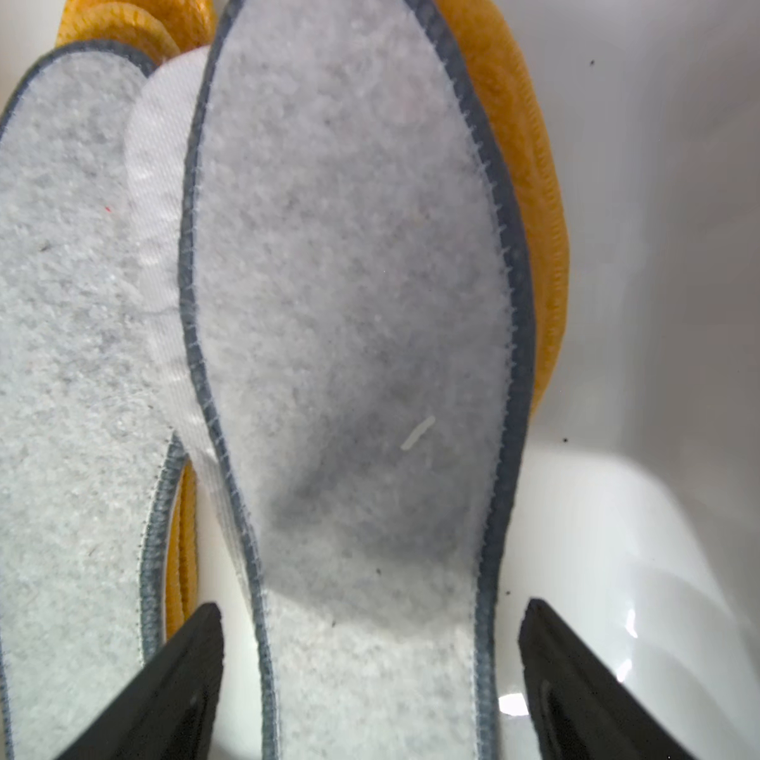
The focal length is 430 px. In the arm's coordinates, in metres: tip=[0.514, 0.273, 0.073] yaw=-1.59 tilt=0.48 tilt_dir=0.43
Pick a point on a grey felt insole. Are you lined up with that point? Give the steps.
Grey felt insole: pixel (356, 278)
Going straight down, the gripper lands at: (377, 607)
Gap right in the picture: about -0.003 m
Gap up in the picture: about 0.072 m
Picture right, in the arm's axes = (cos(yaw), sin(yaw)) = (cos(-1.59), sin(-1.59)) = (-0.019, -1.000)
Picture up, in the arm's axes = (-sin(yaw), cos(yaw)) = (1.000, -0.019)
Move = gap right * picture right + gap up * picture up = -0.003 * (-0.019, -1.000) + 0.072 * (1.000, -0.019) = (0.072, 0.002) m
Target = tip + move = (0.514, 0.273) + (0.072, 0.002) = (0.586, 0.275) m
Distance to move = sqrt(0.072^2 + 0.002^2) = 0.072 m
Lined up (within 0.02 m)? 0.072 >= 0.02, so no
